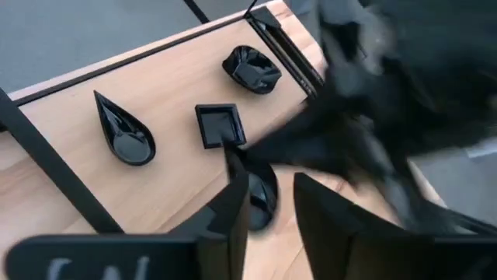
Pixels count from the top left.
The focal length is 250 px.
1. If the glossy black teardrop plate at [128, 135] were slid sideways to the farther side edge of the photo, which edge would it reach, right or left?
right
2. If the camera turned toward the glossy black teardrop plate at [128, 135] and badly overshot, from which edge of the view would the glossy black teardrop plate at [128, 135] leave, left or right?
right
